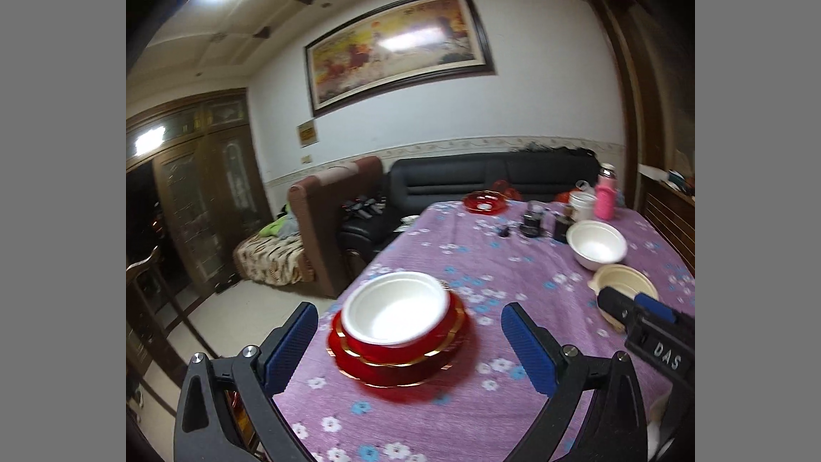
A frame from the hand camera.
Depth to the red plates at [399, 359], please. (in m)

0.21 m

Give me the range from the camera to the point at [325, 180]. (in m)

1.35 m

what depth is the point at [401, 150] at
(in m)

1.91 m

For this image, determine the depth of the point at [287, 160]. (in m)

2.45 m

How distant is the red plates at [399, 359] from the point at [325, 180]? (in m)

1.37 m

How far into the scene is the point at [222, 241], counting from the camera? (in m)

2.14 m

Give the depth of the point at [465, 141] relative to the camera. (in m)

1.68 m

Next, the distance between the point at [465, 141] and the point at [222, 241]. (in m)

3.14 m

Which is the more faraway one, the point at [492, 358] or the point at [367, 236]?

The point at [367, 236]

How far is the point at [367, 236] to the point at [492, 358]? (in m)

1.24 m

